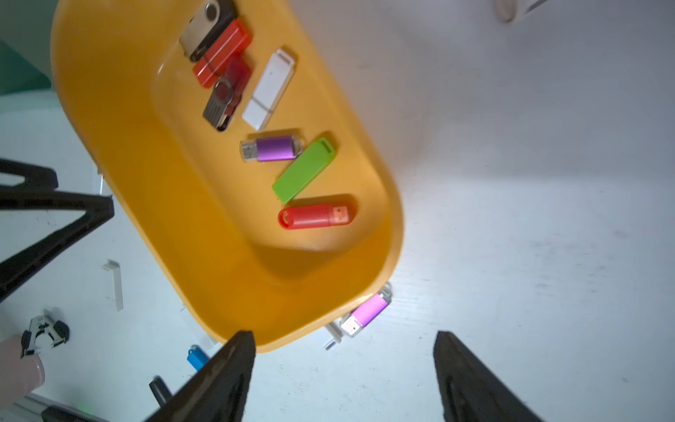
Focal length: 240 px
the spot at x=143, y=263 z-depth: 26.0 centimetres
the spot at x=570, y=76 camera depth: 13.5 centimetres
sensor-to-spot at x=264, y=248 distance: 21.0 centimetres
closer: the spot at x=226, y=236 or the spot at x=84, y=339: the spot at x=226, y=236
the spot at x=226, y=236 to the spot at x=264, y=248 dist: 3.5 centimetres
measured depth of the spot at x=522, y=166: 15.0 centimetres
